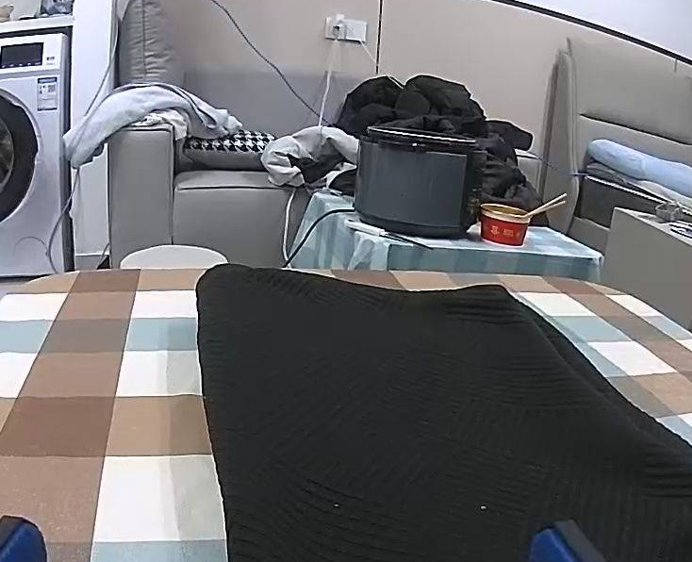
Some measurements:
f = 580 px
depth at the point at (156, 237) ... 188.2cm
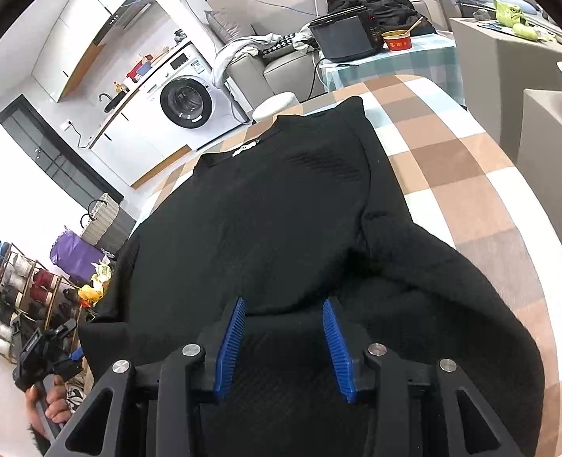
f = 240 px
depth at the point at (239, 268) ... 25.8cm
